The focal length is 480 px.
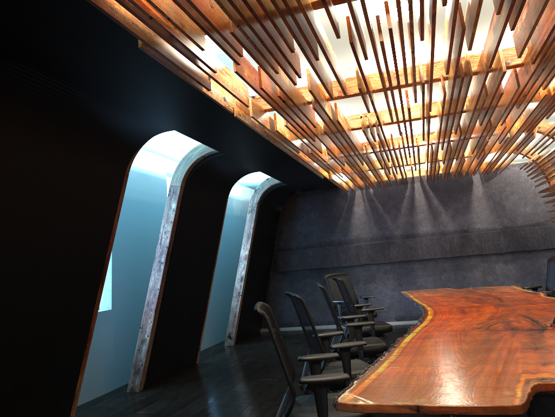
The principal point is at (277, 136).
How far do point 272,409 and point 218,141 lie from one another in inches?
121

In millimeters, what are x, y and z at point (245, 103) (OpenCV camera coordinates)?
(-298, -305, 4385)

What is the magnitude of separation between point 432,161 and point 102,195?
17.8 ft

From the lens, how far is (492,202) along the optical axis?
33.1 ft

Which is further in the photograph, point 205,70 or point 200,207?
point 200,207

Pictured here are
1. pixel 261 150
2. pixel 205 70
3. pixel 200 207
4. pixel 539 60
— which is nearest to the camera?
pixel 205 70

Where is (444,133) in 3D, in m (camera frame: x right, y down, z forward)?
(2.18, -0.05, 6.23)

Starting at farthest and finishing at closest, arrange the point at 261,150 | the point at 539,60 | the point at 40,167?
the point at 261,150 > the point at 40,167 > the point at 539,60

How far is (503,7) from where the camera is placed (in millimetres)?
3176

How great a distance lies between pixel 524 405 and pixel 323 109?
10.4 ft

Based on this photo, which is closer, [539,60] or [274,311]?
[539,60]

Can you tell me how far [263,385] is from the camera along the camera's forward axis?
6.05 m

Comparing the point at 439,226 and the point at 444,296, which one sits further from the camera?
the point at 439,226

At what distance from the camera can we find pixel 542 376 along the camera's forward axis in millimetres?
2363

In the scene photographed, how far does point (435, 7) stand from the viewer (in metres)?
2.94

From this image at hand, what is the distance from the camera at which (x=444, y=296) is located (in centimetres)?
676

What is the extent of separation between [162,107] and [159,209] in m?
4.17

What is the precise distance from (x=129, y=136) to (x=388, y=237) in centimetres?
707

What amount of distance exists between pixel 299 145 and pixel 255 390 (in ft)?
10.1

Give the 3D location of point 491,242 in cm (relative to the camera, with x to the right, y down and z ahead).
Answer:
(446, 220, 990)

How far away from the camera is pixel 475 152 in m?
7.79

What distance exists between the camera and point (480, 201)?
10.2 meters

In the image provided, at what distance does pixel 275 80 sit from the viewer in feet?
12.7
